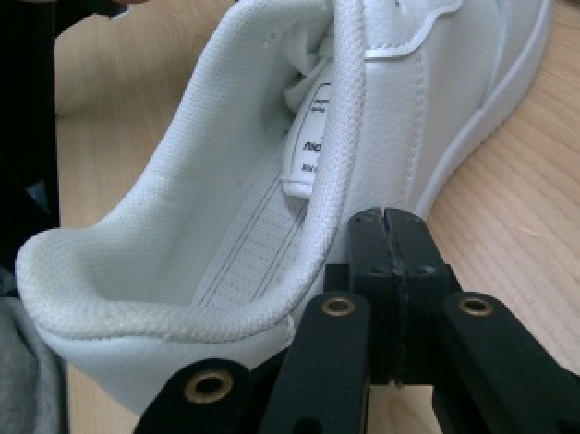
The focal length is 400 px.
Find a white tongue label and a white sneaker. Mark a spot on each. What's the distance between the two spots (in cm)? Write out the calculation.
White tongue label: at (305, 137), depth ~ 17.5 cm
White sneaker: at (172, 287), depth ~ 17.3 cm
Difference across the image ~ 8.7 cm
Depth difference = 17.5 - 17.3 = 0.2 cm
Straight-line distance = sqrt(difference across the image**2 + depth difference**2) = sqrt(8.7**2 + 0.2**2) = 8.7 cm
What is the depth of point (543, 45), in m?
0.20
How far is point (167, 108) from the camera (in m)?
0.27
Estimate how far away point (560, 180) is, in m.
0.17
